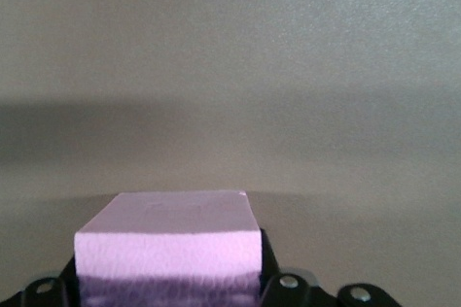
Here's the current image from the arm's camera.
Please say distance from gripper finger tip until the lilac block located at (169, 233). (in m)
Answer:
I'd put it at 0.055 meters.
